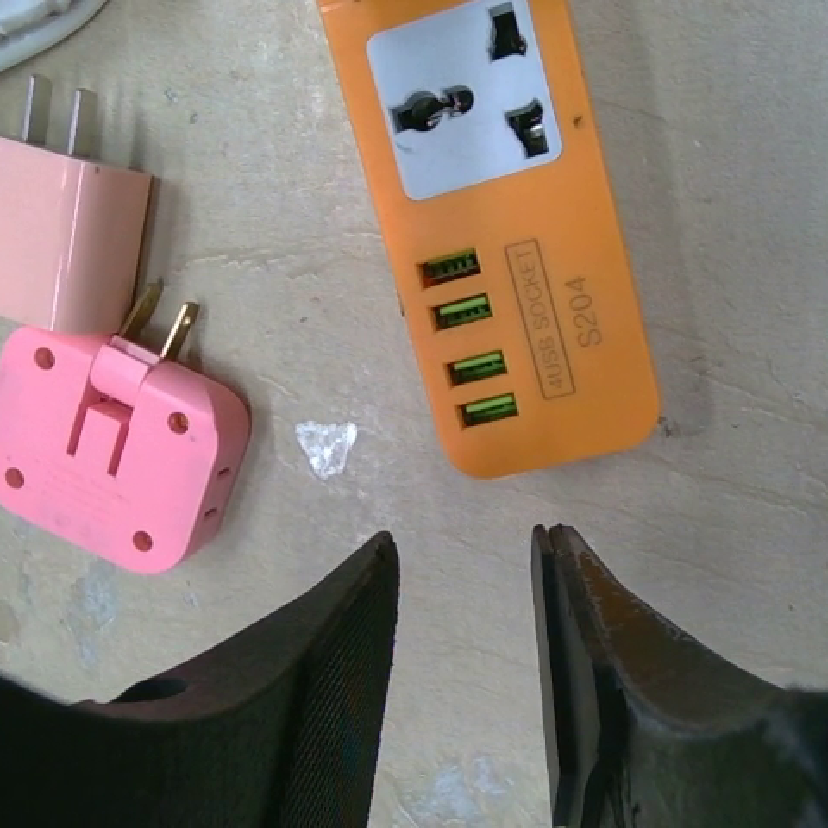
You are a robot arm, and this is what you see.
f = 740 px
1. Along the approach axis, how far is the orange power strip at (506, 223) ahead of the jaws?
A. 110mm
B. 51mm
B
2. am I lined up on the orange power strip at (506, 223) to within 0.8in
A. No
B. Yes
A
